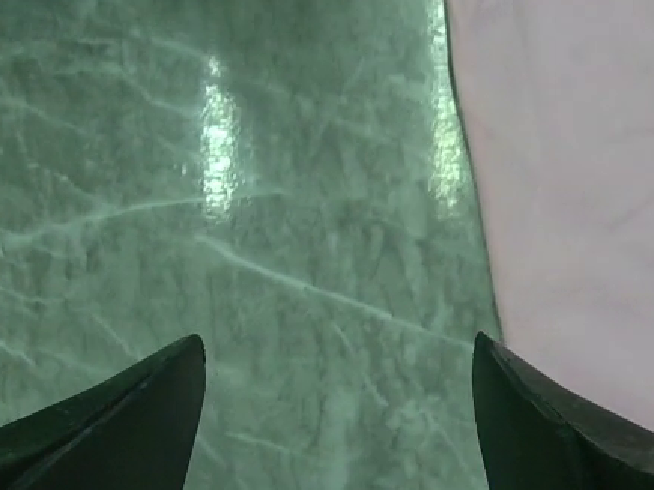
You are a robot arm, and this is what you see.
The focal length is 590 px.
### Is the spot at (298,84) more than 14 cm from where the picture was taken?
yes

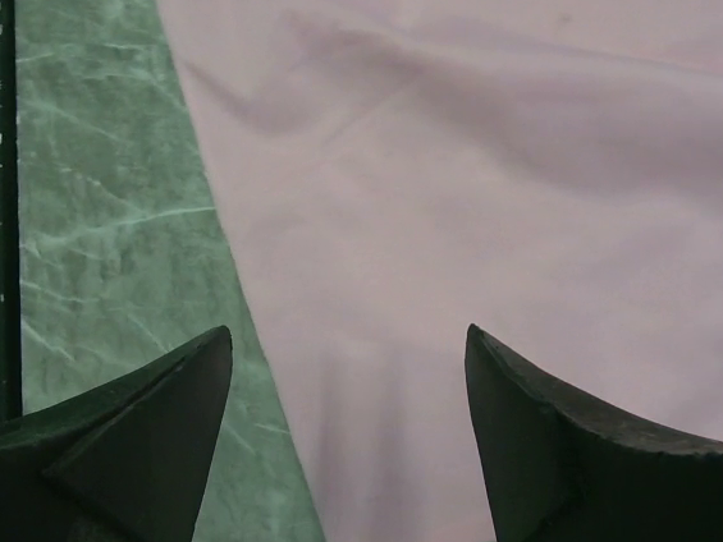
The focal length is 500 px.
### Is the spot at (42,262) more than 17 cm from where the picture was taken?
yes

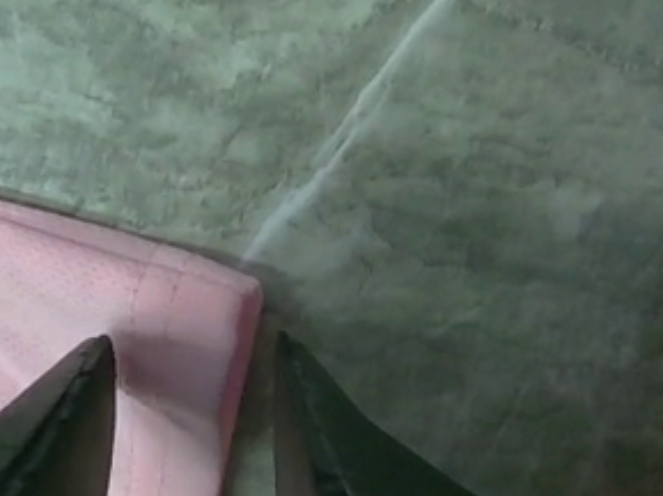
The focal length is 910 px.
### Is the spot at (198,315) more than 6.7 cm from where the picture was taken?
yes

